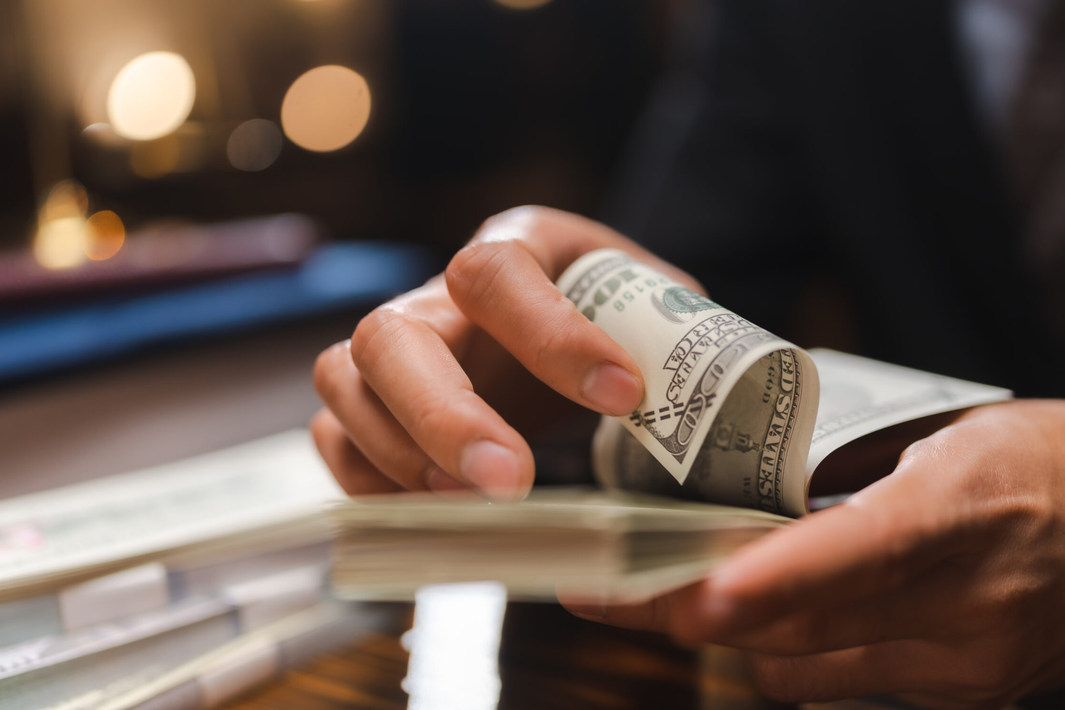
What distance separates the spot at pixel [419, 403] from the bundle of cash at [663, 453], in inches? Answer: 2.3 in
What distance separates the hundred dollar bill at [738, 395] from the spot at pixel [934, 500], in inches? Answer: 2.3 in
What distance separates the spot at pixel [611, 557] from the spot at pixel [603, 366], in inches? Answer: 2.3 in
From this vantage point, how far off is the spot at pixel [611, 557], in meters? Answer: 0.158 m
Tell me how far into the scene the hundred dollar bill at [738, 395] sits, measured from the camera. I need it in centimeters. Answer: 21.7 cm
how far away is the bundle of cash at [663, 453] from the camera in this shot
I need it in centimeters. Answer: 20.5 cm
